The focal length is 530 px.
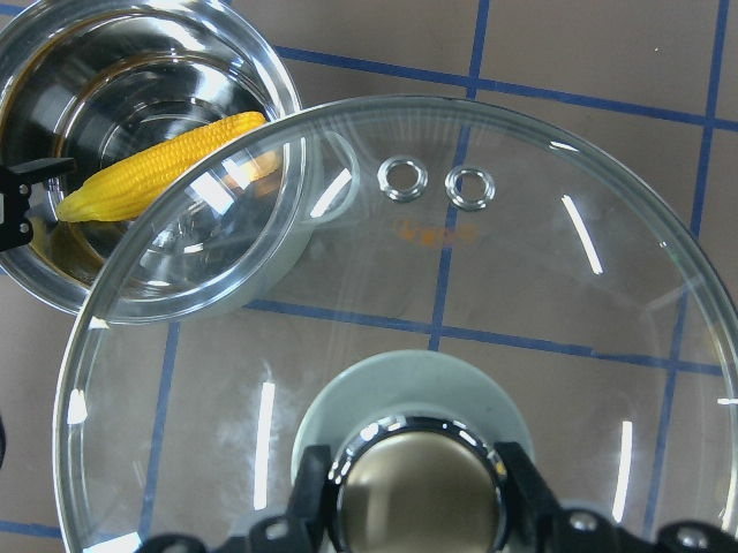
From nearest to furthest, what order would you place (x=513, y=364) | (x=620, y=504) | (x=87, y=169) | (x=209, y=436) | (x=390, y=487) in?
(x=390, y=487) → (x=209, y=436) → (x=620, y=504) → (x=87, y=169) → (x=513, y=364)

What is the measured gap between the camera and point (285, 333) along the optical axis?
0.778 ft

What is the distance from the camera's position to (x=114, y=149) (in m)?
0.46

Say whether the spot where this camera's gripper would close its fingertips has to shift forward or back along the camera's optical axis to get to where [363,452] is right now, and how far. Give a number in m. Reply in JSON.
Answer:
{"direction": "back", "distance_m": 0.027}

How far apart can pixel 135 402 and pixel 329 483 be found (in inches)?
4.32

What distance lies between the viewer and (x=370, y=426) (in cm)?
13.8

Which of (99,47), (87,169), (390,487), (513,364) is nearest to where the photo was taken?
(390,487)

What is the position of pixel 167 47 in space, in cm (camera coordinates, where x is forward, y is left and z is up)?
(41.8, 16.4, 17.7)

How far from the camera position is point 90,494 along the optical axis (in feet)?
0.63

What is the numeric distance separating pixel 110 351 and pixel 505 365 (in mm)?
368

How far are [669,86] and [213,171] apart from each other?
19.20 inches

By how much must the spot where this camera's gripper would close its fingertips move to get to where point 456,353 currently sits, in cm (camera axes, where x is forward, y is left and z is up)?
(32.3, -6.2, -1.3)

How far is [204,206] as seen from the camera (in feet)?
0.70

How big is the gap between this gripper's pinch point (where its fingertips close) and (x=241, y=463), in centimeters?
9.1

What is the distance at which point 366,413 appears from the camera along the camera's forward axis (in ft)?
0.51

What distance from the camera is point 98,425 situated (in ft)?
0.66

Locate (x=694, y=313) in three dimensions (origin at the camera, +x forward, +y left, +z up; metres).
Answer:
(0.201, -0.120, -0.016)

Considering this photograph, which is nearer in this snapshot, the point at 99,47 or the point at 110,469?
the point at 110,469

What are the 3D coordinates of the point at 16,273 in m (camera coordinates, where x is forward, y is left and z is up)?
(0.362, 0.245, 0.000)

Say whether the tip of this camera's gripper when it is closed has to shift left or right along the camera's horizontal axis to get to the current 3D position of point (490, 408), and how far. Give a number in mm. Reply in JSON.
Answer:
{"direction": "right", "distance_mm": 23}

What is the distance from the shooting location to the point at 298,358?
0.23 meters

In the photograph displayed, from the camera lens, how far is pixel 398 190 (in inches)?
8.77

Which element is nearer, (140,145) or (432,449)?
(432,449)

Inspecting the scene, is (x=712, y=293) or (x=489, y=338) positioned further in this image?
(x=489, y=338)

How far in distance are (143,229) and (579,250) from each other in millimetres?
174

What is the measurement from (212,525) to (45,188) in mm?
326

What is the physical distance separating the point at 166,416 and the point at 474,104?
0.17 m
